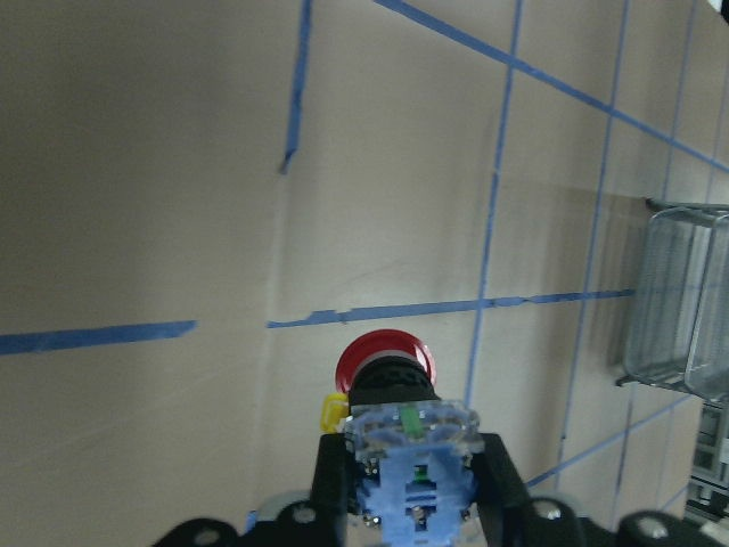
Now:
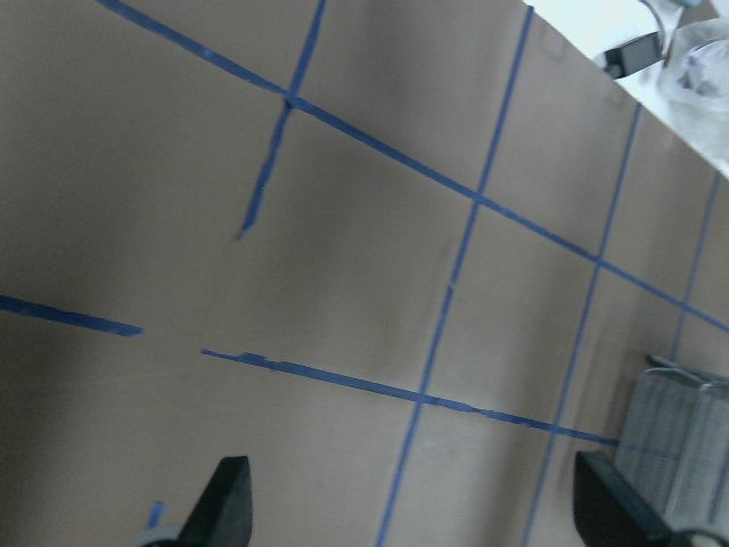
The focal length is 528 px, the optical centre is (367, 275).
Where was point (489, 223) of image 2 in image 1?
[523, 90]
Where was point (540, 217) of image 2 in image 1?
[564, 72]
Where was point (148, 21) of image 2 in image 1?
out of view
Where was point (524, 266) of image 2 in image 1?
[554, 133]
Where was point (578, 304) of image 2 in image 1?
[597, 164]
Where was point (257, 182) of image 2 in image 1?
[288, 90]
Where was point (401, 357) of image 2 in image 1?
[460, 266]
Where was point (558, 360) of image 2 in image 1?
[584, 227]
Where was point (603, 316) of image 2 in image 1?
[616, 170]
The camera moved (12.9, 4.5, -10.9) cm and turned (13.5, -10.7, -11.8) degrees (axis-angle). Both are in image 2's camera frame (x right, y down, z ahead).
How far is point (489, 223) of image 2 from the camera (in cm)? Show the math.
Match in image 1: (523, 90)
Lens distortion: small
With the camera's turn undone = (523, 90) rotated by (-13.5, 10.7, 11.8) degrees = (651, 258)
Disparity in x = 651 - 489 = 162 px
Pixels from centre = 651 - 367 = 284 px
Depth = (focal length · move right - pixels from centre · move ahead) / disparity = (528 · 12.9 - 284 · (-10.9)) / 162 = (6811.2 - (-3095.6)) / 162 = 9906.8 / 162 = 61.2 cm
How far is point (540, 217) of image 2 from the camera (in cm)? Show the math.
Match in image 1: (564, 72)
Lens distortion: small
With the camera's turn undone = (564, 72) rotated by (-13.5, 10.7, 11.8) degrees = (699, 248)
Disparity in x = 699 - 540 = 159 px
Pixels from centre = 699 - 367 = 332 px
Depth = (focal length · move right - pixels from centre · move ahead) / disparity = (528 · 12.9 - 332 · (-10.9)) / 159 = (6811.2 - (-3618.8)) / 159 = 10430 / 159 = 65.6 cm
